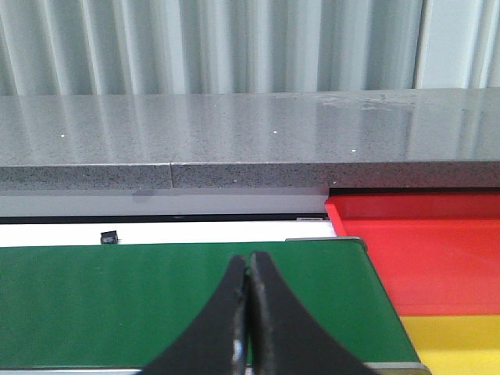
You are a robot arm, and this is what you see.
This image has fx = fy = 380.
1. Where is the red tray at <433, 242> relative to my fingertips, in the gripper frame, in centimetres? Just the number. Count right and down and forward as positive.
22.9, 17.7, 33.5
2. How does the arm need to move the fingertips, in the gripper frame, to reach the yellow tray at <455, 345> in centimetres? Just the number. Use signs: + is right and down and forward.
17.2, 17.8, 16.2
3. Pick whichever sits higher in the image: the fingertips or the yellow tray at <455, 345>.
the fingertips
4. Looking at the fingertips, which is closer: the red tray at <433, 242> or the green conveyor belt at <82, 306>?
green conveyor belt
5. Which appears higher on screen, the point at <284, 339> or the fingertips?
the fingertips
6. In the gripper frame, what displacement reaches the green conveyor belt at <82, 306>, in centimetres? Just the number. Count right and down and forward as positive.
-13.2, 12.7, 14.7
